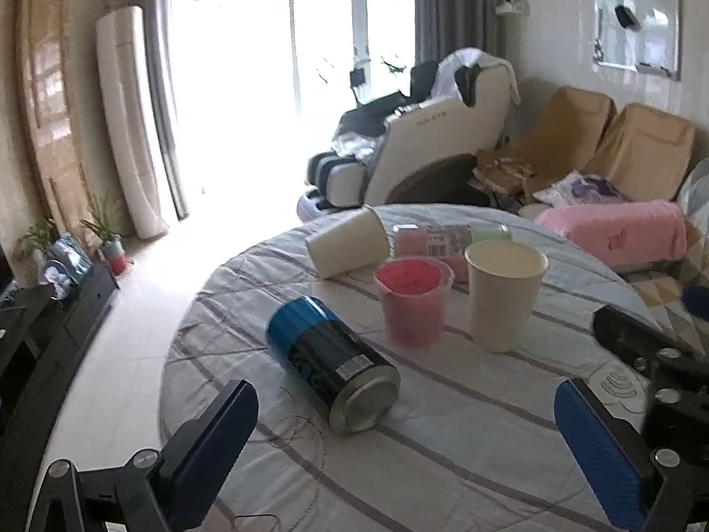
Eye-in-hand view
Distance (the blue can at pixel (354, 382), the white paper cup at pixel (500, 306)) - 13.6 centimeters
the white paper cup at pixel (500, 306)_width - 5.8 centimeters
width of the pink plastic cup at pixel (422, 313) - 5.5 centimeters
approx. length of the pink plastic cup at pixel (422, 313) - 8.4 centimeters
